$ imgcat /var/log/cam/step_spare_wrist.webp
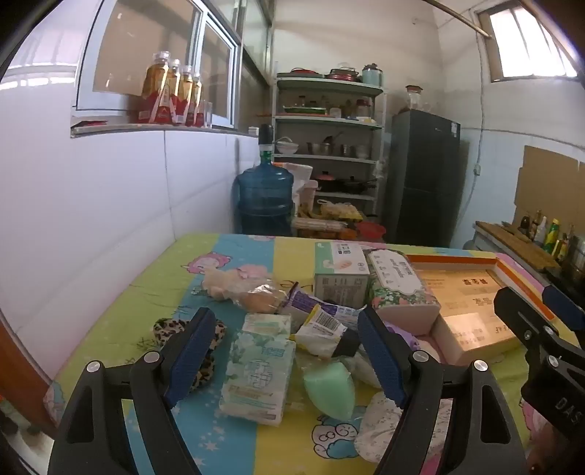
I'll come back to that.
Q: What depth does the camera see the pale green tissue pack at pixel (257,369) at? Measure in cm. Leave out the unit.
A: 16.0
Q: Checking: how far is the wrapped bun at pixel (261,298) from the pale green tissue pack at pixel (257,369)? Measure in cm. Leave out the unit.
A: 9.7
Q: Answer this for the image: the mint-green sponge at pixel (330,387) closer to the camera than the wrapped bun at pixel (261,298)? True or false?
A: True
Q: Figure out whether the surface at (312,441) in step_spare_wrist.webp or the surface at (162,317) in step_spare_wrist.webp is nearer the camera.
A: surface at (312,441) in step_spare_wrist.webp
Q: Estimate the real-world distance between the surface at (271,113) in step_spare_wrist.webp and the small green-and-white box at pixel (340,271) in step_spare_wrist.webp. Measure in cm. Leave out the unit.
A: 195.3
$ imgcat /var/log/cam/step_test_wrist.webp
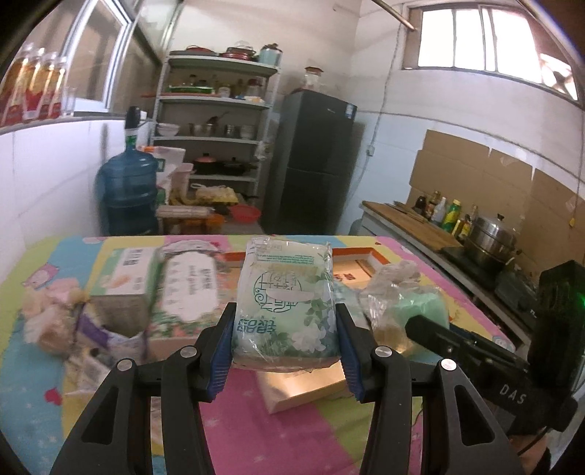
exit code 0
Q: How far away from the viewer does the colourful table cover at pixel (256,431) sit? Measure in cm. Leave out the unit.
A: 14.4
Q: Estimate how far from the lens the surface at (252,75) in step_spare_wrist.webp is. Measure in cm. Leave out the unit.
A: 148.9
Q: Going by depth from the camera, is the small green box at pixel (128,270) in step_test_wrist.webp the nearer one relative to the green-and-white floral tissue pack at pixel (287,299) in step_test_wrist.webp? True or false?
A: False
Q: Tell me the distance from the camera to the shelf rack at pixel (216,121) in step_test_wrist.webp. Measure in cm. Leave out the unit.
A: 177.5
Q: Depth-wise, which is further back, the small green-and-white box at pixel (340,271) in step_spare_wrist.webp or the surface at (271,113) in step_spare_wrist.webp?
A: surface at (271,113) in step_spare_wrist.webp
